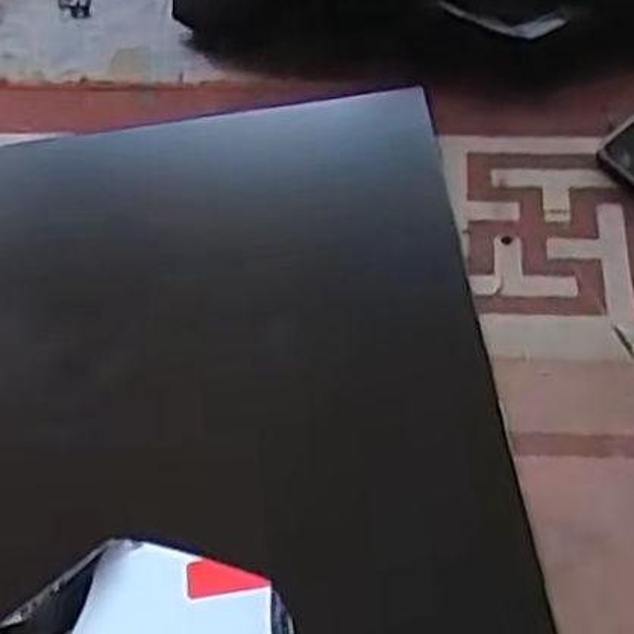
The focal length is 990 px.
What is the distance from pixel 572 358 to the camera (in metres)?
0.514

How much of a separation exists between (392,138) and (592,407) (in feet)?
0.646

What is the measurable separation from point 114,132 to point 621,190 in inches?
11.74

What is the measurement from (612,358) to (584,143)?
0.135m

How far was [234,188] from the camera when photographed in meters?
0.609

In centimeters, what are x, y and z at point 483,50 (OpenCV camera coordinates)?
(10.0, -16.1, 59.0)

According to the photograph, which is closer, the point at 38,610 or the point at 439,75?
the point at 38,610

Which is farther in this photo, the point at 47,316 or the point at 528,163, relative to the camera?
the point at 47,316

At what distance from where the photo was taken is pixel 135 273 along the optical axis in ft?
2.076

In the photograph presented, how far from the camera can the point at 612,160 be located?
0.555 m

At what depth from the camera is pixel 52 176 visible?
0.602 metres

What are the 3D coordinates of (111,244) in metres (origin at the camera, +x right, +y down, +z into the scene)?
(-0.129, -0.046, 0.624)

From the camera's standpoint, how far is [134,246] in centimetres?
62.6

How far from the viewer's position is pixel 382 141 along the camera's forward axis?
587 millimetres

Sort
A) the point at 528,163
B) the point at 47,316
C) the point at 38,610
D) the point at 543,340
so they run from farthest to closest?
the point at 47,316
the point at 528,163
the point at 543,340
the point at 38,610

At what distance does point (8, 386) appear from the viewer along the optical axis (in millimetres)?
656

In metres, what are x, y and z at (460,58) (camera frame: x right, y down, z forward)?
(0.087, -0.157, 0.593)

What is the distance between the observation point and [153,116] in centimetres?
59.9

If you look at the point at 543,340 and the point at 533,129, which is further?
the point at 533,129

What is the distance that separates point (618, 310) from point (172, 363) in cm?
29.1

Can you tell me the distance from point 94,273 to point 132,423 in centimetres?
11.0

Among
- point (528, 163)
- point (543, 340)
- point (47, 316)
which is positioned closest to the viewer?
point (543, 340)

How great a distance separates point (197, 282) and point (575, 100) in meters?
0.258
